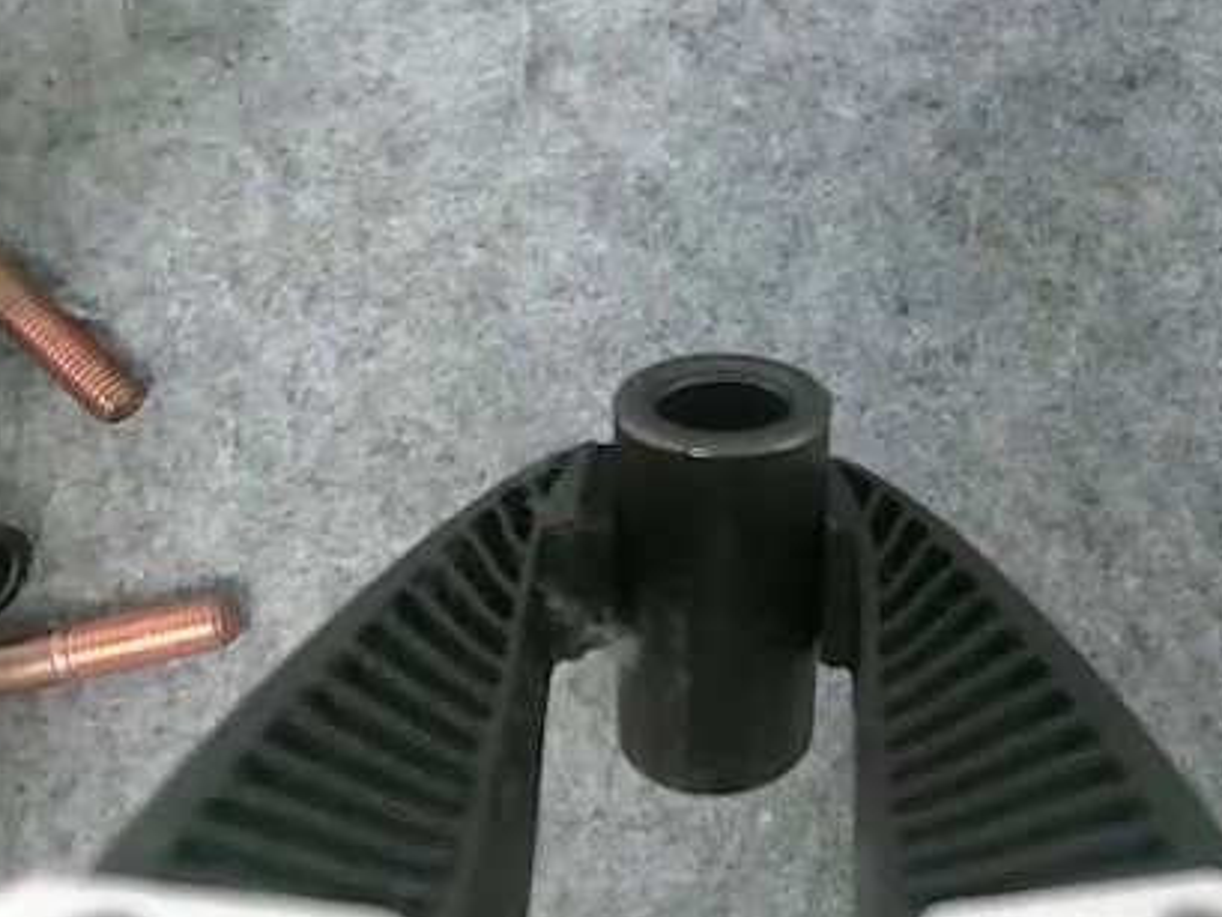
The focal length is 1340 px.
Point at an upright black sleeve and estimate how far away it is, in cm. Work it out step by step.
Position in the image: (721, 557)
Opposite edges: (668, 785), (697, 356)
Span in the image = √((697 − 668)² + (785 − 356)²) = 430 px
True span ≈ 4.2 cm
Depth = focal length × true span ÷ span in the image = 1340 × 4.2 ÷ 430 = 13.1 cm
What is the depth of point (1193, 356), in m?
0.23
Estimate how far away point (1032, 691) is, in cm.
9.8
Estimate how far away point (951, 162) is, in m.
0.24
